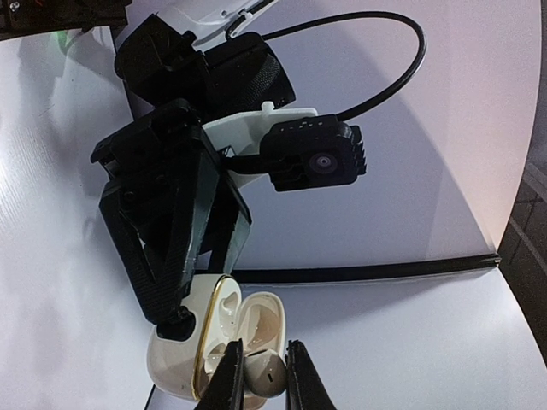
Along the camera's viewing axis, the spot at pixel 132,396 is 0.467 m out.
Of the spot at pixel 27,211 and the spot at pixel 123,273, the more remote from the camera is the spot at pixel 123,273.
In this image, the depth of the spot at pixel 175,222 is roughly 0.119 m.
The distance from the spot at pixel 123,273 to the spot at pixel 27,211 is 0.247 m.
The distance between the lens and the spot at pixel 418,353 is 0.547 m.
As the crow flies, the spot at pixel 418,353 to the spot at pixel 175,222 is 0.663 m.
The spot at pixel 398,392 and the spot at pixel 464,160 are 0.543 m apart.
